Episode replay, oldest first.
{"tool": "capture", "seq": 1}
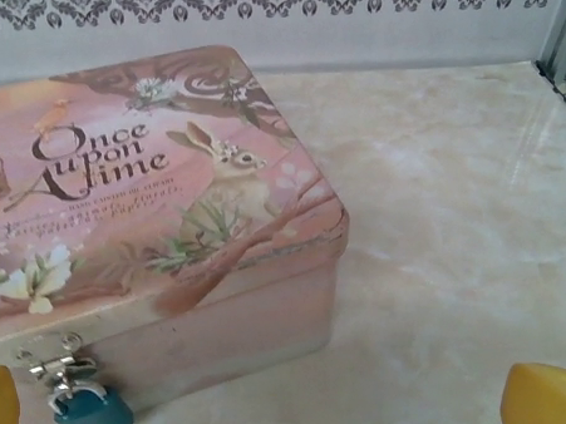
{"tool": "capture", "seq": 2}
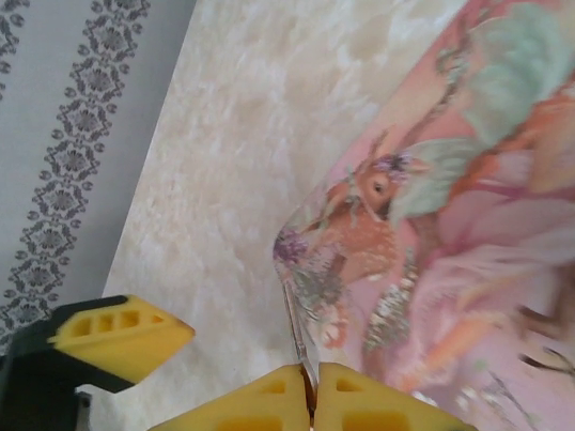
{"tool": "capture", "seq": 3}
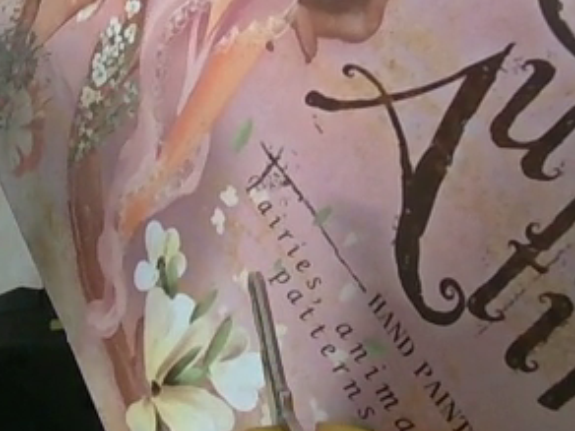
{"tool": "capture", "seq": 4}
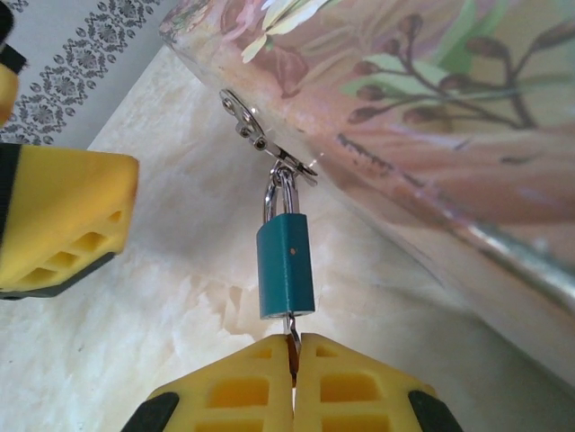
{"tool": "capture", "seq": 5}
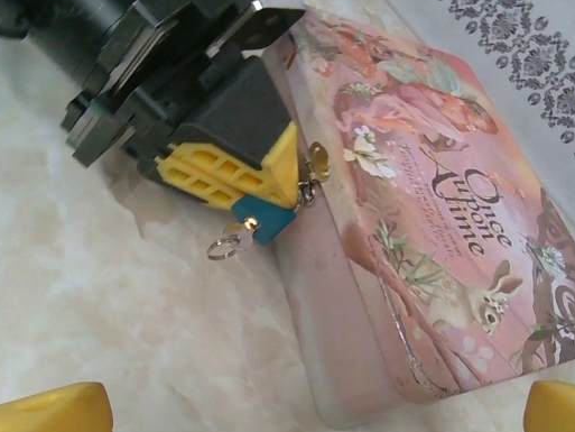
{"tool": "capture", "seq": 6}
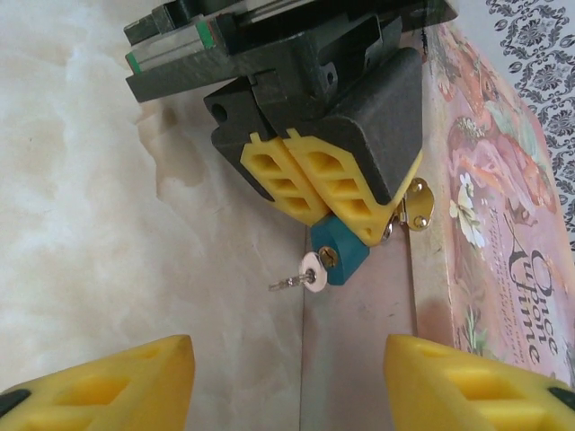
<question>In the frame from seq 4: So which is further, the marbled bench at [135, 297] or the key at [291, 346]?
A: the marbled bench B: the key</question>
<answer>A</answer>
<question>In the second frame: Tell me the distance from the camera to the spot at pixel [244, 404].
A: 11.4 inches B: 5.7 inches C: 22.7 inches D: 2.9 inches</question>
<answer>D</answer>
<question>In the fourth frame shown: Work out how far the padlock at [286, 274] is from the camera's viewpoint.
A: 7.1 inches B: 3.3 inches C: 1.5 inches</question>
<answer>B</answer>
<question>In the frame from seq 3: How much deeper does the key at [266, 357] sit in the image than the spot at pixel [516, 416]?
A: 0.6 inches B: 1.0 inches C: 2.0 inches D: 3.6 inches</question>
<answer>B</answer>
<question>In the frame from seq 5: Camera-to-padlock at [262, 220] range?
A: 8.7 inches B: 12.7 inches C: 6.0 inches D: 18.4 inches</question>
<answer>A</answer>
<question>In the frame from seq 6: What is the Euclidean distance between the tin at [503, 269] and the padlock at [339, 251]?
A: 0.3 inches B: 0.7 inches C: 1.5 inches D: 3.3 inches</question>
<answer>D</answer>
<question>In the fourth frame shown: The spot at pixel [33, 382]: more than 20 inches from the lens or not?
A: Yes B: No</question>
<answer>B</answer>
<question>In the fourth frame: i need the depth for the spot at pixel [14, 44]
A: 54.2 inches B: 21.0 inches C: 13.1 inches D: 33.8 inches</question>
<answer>B</answer>
